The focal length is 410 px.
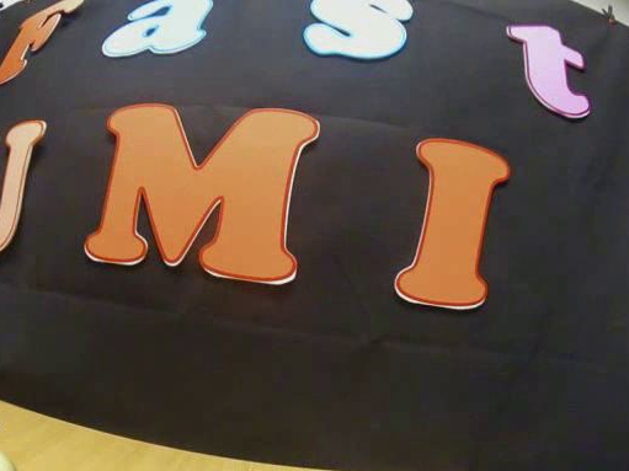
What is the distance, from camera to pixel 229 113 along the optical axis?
641 mm

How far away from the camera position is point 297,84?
0.66 meters

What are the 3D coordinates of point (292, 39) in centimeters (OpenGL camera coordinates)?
(-4.1, 43.3, -67.3)

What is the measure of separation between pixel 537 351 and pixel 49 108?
1.09m

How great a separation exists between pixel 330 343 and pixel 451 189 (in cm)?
35.2

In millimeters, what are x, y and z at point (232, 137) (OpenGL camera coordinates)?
(-133, 189, -627)

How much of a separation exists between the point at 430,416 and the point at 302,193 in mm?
487

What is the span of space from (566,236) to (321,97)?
523mm

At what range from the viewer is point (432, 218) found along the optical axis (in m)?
0.63

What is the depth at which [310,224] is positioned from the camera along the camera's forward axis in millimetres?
615

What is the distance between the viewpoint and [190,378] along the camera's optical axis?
0.61 meters

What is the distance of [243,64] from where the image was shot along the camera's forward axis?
66.3 centimetres

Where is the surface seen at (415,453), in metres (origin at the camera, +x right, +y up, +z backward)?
(0.192, -0.448, -0.608)

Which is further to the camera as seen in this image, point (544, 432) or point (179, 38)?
point (179, 38)

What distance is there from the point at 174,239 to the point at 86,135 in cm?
30.4

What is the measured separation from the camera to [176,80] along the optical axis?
0.66m

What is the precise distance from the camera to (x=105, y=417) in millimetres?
615

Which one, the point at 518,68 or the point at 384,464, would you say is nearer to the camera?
the point at 384,464

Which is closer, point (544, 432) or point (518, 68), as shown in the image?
point (544, 432)

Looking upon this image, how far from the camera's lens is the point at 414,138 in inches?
25.36

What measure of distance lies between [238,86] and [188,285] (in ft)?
1.32
